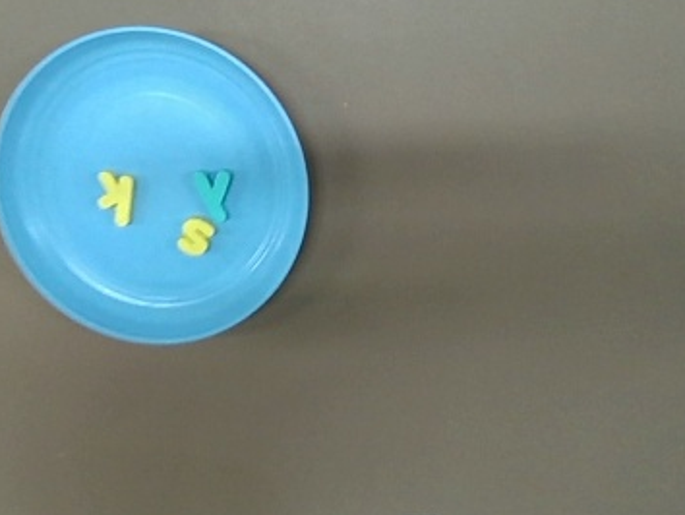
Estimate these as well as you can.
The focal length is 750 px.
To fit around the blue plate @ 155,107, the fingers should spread 197 mm.
